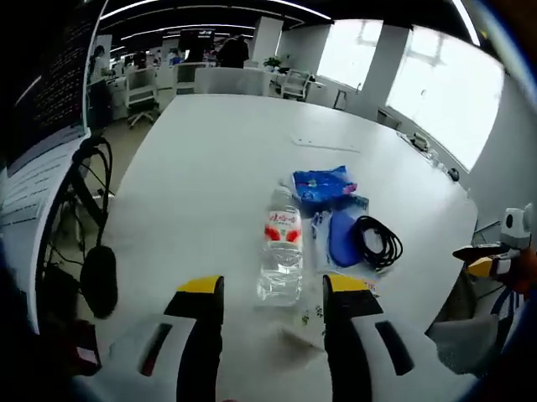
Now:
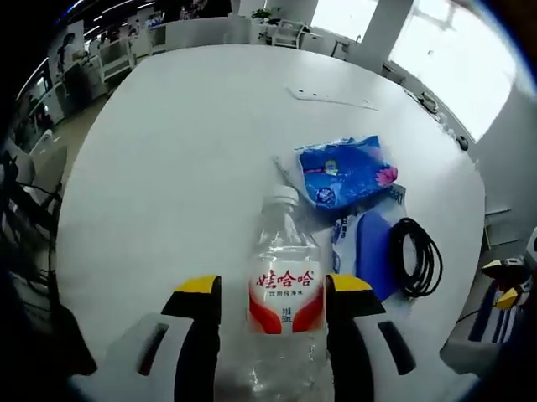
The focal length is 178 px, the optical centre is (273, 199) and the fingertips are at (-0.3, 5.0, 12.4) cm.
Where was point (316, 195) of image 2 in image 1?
[302, 194]
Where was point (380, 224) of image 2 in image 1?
[346, 218]
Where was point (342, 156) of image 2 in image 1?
[320, 177]
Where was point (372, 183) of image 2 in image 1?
[339, 192]
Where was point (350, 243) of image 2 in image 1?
[325, 226]
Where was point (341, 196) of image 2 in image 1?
[317, 197]
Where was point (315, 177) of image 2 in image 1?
[302, 188]
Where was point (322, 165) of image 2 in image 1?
[307, 182]
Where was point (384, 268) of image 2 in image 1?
[350, 245]
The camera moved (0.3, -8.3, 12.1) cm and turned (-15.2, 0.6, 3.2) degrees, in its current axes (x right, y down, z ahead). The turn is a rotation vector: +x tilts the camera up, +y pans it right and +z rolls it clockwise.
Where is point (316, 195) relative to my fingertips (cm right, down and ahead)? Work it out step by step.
In image 1: (302, 194)
Lens distortion: small
With the camera's turn undone = (302, 194) rotated by (15.2, -0.6, -3.2) degrees = (300, 144)
Disparity in y = 144 - 195 = -51 px
Pixels from centre = 144 - 199 = -55 px
Depth = (focal length * move down - pixels from centre * move ahead) / disparity = (178 * (-8.3) - (-55) * 12.1) / (-51) = (-1477.4 - (-665.5)) / (-51) = -811.9 / (-51) = 15.9 cm
Right of the camera = (x - centre x) * depth / focal length = (316 - 273) * 15.9 / 178 = 3.8 cm
Down from the camera = (y - centre y) * depth / focal length = (195 - 199) * 15.9 / 178 = -0.4 cm
Offset = (right, down, depth) - fingertips = (3.8, -0.4, 15.9) - (-0.3, 5.0, 12.4) = (4.1, -5.4, 3.5) cm
Between the fingers? no
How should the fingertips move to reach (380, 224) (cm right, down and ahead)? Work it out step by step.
In image 1: (346, 218)
Lens distortion: large, but it has little effect on this depth
With the camera's turn undone = (346, 218) rotated by (15.2, -0.6, -3.2) degrees = (344, 166)
Disparity in y = 166 - 224 = -58 px
Pixels from centre = 166 - 199 = -33 px
Depth = (focal length * move down - pixels from centre * move ahead) / disparity = (178 * (-8.3) - (-33) * 12.1) / (-58) = (-1477.4 - (-399.3)) / (-58) = -1078.1 / (-58) = 18.6 cm
Right of the camera ≈ 13.0 cm
Down from the camera ≈ 3.1 cm
Offset = (right, down, depth) - fingertips = (13.0, 3.1, 18.6) - (-0.3, 5.0, 12.4) = (13.3, -1.9, 6.2) cm
Between the fingers? no
